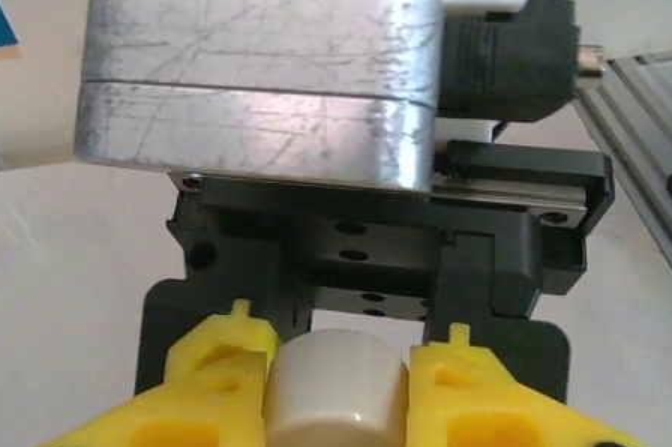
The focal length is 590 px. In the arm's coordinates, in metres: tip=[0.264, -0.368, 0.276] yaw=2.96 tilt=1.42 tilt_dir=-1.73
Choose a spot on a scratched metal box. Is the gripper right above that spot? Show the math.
Scratched metal box: at (254, 77)
Where the gripper would land: (337, 385)
Offset right in the image ≈ 0.002 m
Offset up in the image ≈ -0.002 m
Image right, in the arm's axes = (cos(yaw), sin(yaw)) = (cos(2.96), sin(2.96)) = (-0.984, 0.181)
Image up, in the arm's axes = (-sin(yaw), cos(yaw)) = (-0.181, -0.984)
Move = offset right × image right + offset up × image up = 0.002 × (-0.984, 0.181) + (-0.002) × (-0.181, -0.984) = (-0.002, 0.002) m
Goal = tip + move = (0.264, -0.368) + (-0.002, 0.002) = (0.262, -0.366) m
Distance to move = √((-0.002)² + 0.002²) = 0.003 m
Lined up (within 0.02 m)? 0.003 < 0.02, so yes
